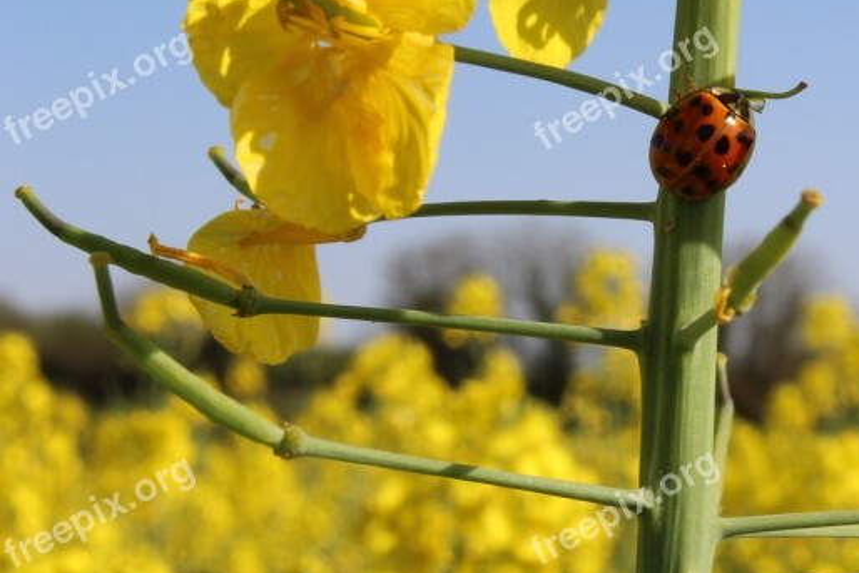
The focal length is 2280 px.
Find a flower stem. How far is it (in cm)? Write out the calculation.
Position in the image: (291, 306)
Endpoints: (25, 206), (637, 346)
Span in pixels = √((637 - 25)² + (346 - 206)²) = 628 px
Real span ≈ 3.8 cm
Depth = focal length · real span / span in pixels = 2280 · 3.8 / 628 = 13.8 cm
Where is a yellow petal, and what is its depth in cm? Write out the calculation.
Position in the image: (345, 131)
Endpoints: (246, 177), (450, 76)
Span in pixels = √((450 - 246)² + (177 - 76)²) = 228 px
Real span ≈ 1.3 cm
Depth = focal length · real span / span in pixels = 2280 · 1.3 / 228 = 13.0 cm
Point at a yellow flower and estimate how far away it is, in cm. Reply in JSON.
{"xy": [336, 67], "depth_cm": 13.2}
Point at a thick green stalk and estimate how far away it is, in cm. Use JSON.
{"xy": [697, 221], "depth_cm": 13.8}
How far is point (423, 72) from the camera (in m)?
0.127
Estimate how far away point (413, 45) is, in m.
0.128
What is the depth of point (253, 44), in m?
0.134
